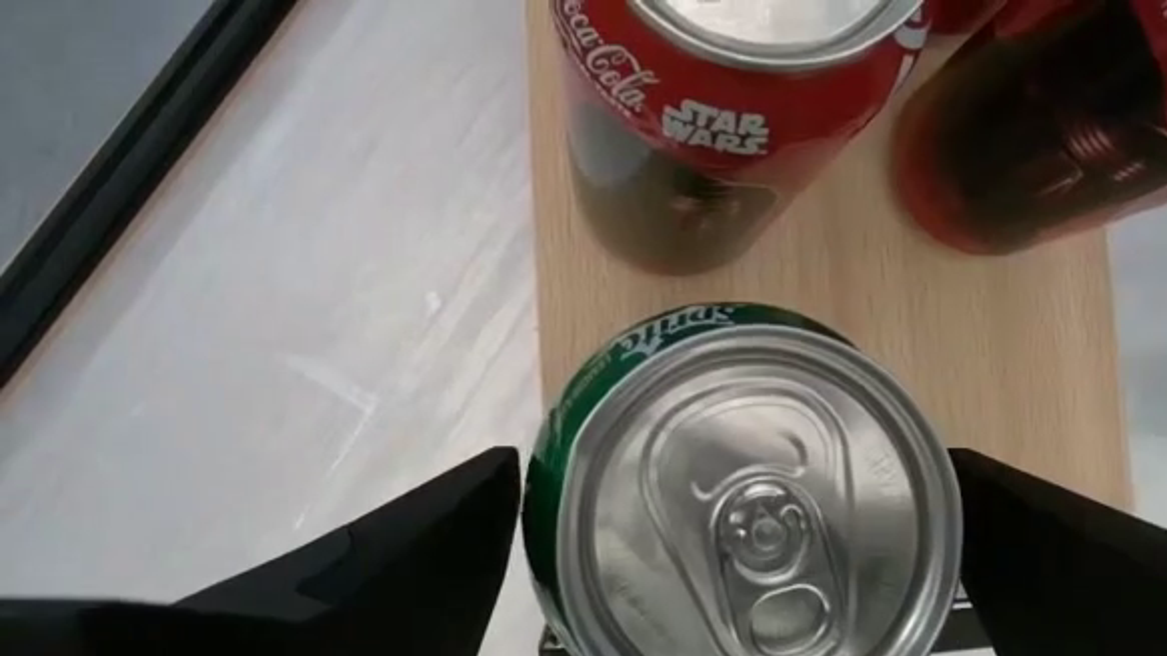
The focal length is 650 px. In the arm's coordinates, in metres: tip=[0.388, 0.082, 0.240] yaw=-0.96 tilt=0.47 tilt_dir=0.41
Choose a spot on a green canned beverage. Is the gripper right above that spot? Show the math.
Green canned beverage: pixel (741, 521)
Where the gripper would land: (706, 479)
Gap right in the image ≈ -0.002 m
Gap up in the image ≈ -0.003 m
Image right, in the arm's axes = (cos(yaw), sin(yaw)) = (cos(-0.96), sin(-0.96)) = (0.574, -0.819)
Image up, in the arm's axes = (-sin(yaw), cos(yaw)) = (0.819, 0.574)
Move = gap right × image right + gap up × image up = -0.002 × (0.574, -0.819) + (-0.003) × (0.819, 0.574) = (-0.004, 0.000) m
New position = tip + move = (0.388, 0.082) + (-0.004, 0.000) = (0.384, 0.082) m
Distance to move = √((-0.004)² + 0.000²) = 0.004 m
Lined up (within 0.02 m)? 0.004 < 0.02, so yes
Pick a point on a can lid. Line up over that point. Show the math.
Can lid: pixel (763, 33)
Where the gripper would land: (706, 479)
Gap right in the image ≈ 0.003 m
Gap up in the image ≈ 0.062 m
Image right, in the arm's axes = (cos(yaw), sin(yaw)) = (cos(-0.96), sin(-0.96)) = (0.574, -0.819)
Image up, in the arm's axes = (-sin(yaw), cos(yaw)) = (0.819, 0.574)
Move = gap right × image right + gap up × image up = 0.003 × (0.574, -0.819) + 0.062 × (0.819, 0.574) = (0.052, 0.033) m
New position = tip + move = (0.388, 0.082) + (0.052, 0.033) = (0.440, 0.115) m
Distance to move = √(0.052² + 0.033²) = 0.062 m
Lined up before the move (within 0.02 m)? 0.062 ≥ 0.02, so no
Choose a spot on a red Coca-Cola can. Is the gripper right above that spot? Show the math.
Red Coca-Cola can: pixel (723, 89)
Where the gripper would land: (706, 479)
Gap right in the image ≈ -0.001 m
Gap up in the image ≈ 0.057 m
Image right, in the arm's axes = (cos(yaw), sin(yaw)) = (cos(-0.96), sin(-0.96)) = (0.574, -0.819)
Image up, in the arm's axes = (-sin(yaw), cos(yaw)) = (0.819, 0.574)
Move = gap right × image right + gap up × image up = -0.001 × (0.574, -0.819) + 0.057 × (0.819, 0.574) = (0.046, 0.034) m
New position = tip + move = (0.388, 0.082) + (0.046, 0.034) = (0.434, 0.116) m
Distance to move = √(0.046² + 0.034²) = 0.057 m
Lined up (within 0.02 m)? 0.057 ≥ 0.02, so no
